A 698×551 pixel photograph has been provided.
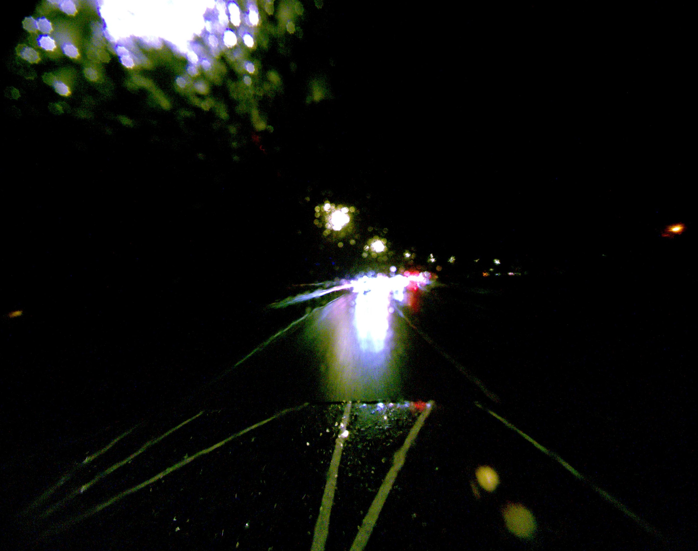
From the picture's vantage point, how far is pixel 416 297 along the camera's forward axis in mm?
17883

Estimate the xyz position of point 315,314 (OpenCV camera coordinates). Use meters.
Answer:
(-1.59, 1.64, 11.08)

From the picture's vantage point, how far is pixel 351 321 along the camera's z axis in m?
9.08

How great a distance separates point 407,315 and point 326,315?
342 cm

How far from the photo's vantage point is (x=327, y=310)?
12.3m

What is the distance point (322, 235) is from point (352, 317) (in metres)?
21.2

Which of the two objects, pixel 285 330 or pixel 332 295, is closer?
pixel 285 330

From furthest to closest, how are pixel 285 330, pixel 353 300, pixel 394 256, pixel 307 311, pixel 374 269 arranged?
pixel 374 269 → pixel 353 300 → pixel 307 311 → pixel 285 330 → pixel 394 256

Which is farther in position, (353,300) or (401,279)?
(401,279)

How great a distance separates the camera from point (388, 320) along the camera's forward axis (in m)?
9.06

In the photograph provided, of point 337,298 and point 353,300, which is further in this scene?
point 337,298

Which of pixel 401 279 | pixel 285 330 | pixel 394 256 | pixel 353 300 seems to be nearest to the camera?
pixel 394 256

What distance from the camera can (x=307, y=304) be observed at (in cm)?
1330

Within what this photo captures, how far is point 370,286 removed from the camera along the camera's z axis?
79.6 feet

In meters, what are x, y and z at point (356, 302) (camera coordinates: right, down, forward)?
(0.37, 1.55, 15.72)

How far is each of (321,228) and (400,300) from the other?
56.2 ft

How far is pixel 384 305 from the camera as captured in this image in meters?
13.6

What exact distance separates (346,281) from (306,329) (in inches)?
1231

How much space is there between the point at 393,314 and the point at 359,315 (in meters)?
1.47

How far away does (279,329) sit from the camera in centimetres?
766

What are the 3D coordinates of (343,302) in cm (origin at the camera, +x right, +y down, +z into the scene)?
(-42, 157, 1571)

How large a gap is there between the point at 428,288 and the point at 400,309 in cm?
1566

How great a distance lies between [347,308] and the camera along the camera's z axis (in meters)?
12.5
